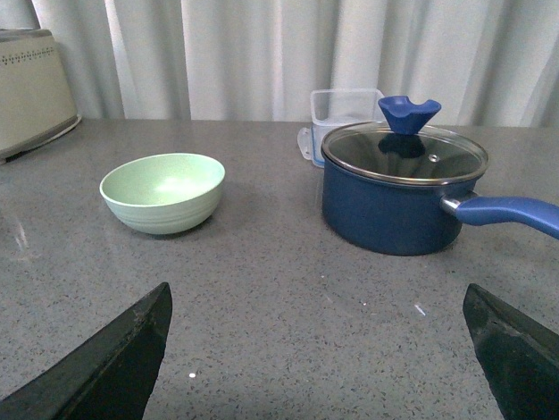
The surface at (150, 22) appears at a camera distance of sixty-nine centimetres.
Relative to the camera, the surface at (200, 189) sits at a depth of forty-five centimetres.
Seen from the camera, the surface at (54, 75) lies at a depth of sixty-seven centimetres.
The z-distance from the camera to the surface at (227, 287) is thirty-three centimetres.
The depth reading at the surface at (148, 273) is thirty-four centimetres.
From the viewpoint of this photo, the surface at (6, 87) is fifty-six centimetres away.
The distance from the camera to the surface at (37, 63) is sixty-three centimetres.
